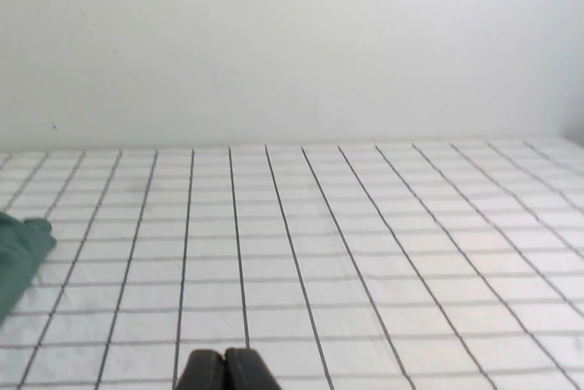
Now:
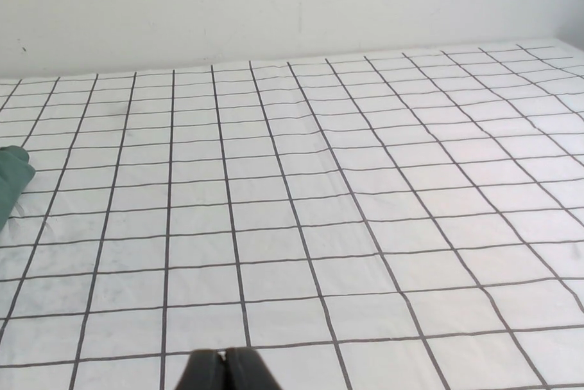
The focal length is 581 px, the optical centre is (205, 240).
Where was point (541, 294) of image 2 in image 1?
[544, 383]
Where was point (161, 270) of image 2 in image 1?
[172, 343]
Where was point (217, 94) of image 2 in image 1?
[233, 174]
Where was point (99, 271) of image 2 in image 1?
[112, 342]
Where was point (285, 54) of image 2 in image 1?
[300, 140]
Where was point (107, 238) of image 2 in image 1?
[122, 309]
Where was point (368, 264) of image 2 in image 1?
[374, 346]
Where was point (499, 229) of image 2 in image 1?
[503, 317]
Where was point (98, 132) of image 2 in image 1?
[118, 206]
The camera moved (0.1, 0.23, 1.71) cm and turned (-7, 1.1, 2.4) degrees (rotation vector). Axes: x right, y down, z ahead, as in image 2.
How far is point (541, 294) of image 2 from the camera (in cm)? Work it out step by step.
In image 1: (544, 383)
Lens distortion: small
With the camera's turn undone = (544, 383) rotated by (7, -1.1, -2.4) degrees = (527, 295)
Shift in x = 527 - 541 = -14 px
Pixels from centre = 527 - 205 = 322 px
Depth = (focal length · move right - pixels from centre · move ahead) / shift = (581 · 0.1 - 322 · 1.71) / (-14) = (58.1 - 550.62) / (-14) = -492.52 / (-14) = 35.2 cm
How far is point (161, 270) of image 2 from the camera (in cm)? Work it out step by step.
In image 1: (172, 343)
Lens distortion: small
With the camera's turn undone = (172, 343) rotated by (7, -1.1, -2.4) degrees = (164, 273)
Shift in x = 164 - 161 = 3 px, too small to triangulate
Depth ≈ 39.7 cm
